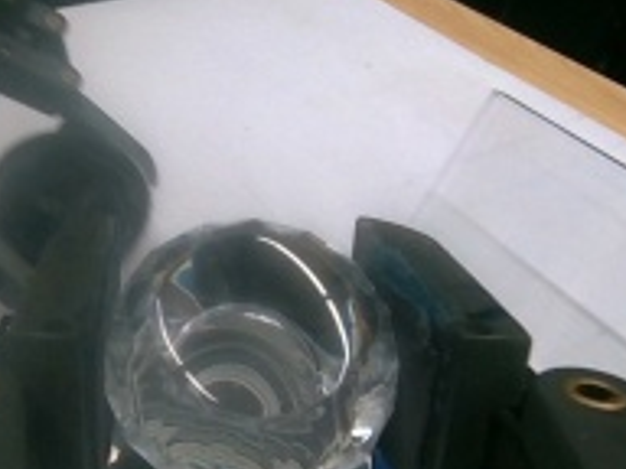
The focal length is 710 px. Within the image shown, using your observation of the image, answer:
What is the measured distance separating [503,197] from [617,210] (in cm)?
4.1

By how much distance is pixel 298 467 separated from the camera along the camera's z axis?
0.261ft

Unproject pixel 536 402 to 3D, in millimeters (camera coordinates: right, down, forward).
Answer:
(21, 17, 74)

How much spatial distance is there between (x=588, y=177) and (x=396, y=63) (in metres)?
0.26

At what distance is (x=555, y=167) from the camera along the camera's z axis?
0.28 metres

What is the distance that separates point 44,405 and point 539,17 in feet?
5.43

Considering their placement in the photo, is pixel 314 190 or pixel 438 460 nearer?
pixel 438 460

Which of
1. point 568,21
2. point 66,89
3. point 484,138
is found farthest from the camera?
point 568,21

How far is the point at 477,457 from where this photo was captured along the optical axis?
83 millimetres

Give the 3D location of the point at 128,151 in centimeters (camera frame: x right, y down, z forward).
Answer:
(-6.3, -2.9, 23.6)

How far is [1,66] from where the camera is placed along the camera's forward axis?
0.23 m

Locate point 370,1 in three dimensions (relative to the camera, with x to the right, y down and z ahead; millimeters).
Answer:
(41, -182, 578)

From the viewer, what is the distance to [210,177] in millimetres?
370

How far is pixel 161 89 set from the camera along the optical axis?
16.97 inches

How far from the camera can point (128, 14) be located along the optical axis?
0.50 m

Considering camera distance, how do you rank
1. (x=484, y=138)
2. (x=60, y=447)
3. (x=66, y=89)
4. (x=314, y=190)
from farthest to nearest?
(x=314, y=190), (x=484, y=138), (x=66, y=89), (x=60, y=447)

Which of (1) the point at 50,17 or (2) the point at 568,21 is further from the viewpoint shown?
(2) the point at 568,21

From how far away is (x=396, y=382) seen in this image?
0.09 metres

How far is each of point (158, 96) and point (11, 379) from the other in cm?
37.5

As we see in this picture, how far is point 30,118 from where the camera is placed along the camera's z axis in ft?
1.26

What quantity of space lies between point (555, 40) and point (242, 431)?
1.67 metres

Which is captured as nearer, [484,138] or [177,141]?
[484,138]

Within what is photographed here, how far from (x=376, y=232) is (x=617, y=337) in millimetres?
201
